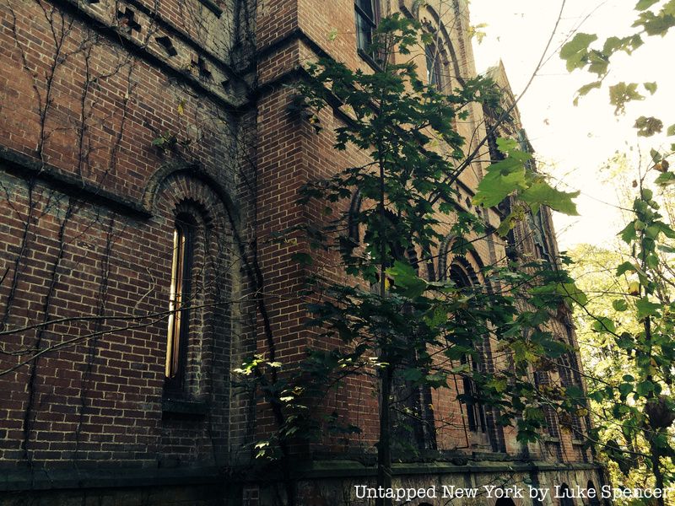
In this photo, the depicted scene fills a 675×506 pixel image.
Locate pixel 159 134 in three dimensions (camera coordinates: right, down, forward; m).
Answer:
(-2.02, -1.35, 6.12)

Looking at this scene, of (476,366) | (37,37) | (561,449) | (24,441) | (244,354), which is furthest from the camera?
(561,449)

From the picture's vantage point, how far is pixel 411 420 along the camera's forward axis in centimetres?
792

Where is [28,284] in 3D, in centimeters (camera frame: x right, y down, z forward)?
(-258, 26, 450)

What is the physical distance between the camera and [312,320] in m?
5.06

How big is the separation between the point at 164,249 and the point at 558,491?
10.4m

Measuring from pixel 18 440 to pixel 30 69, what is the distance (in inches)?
130

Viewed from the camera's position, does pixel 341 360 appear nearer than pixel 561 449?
Yes

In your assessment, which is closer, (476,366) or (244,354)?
(244,354)

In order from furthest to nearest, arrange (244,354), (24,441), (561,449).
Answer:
1. (561,449)
2. (244,354)
3. (24,441)

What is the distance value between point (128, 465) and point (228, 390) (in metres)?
1.49

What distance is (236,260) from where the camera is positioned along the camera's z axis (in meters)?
6.63

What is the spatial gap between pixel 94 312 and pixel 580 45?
14.4ft

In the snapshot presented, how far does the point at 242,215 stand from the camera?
6879 mm

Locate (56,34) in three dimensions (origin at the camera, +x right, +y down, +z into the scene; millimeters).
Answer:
(-2773, -2156, 5332)

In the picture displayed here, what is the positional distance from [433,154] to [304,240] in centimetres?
170

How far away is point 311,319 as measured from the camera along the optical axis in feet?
17.8

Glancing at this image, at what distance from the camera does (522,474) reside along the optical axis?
404 inches

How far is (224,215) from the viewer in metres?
6.75

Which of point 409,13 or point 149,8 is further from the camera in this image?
point 409,13

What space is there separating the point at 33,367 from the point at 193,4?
5.12m

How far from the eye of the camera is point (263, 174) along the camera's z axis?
22.2ft

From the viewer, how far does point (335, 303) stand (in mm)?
6262
